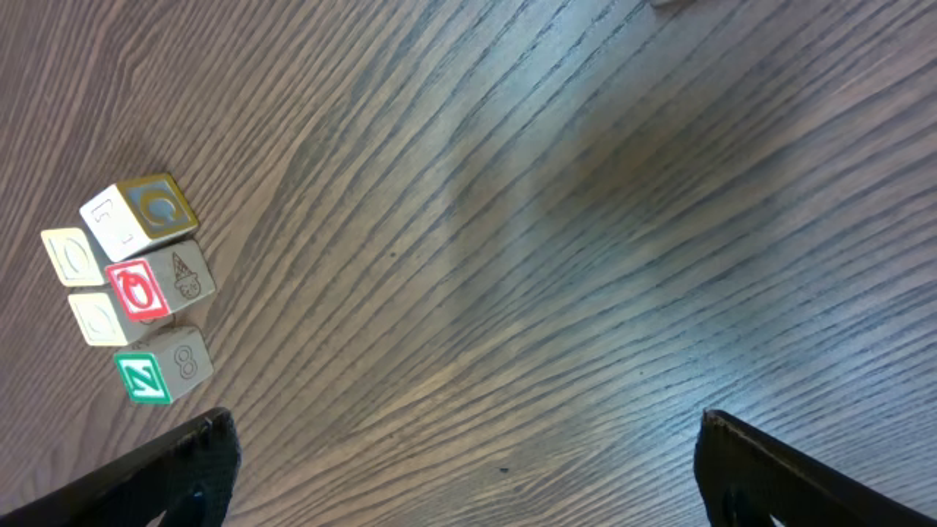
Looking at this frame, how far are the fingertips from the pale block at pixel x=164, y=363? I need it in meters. The gap between the jaw tips and the pale block at pixel x=164, y=363 is about 0.222 m.
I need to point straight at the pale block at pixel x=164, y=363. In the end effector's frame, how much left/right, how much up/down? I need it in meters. The in-plane displacement from the gripper axis to the pale block at pixel x=164, y=363 amounts to 0.159 m to the left and 0.082 m down.
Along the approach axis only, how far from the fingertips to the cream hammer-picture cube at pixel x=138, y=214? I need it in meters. The approach-axis offset between the TCP and the cream hammer-picture cube at pixel x=138, y=214 is 0.129 m.
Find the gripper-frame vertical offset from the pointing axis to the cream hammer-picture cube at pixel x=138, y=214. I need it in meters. To bring the jaws onto the cream hammer-picture cube at pixel x=138, y=214 vertically in the wrist view, the gripper should travel 0.002 m up.
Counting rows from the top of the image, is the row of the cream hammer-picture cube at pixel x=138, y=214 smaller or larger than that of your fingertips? The row number is smaller for the cream hammer-picture cube at pixel x=138, y=214.
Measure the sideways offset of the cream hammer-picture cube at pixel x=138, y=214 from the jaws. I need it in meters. The sideways correction needed to align the end effector with the cream hammer-picture cube at pixel x=138, y=214 is 0.148 m to the left.
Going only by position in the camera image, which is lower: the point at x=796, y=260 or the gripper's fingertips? In the camera image, the gripper's fingertips appear lower than the point at x=796, y=260.
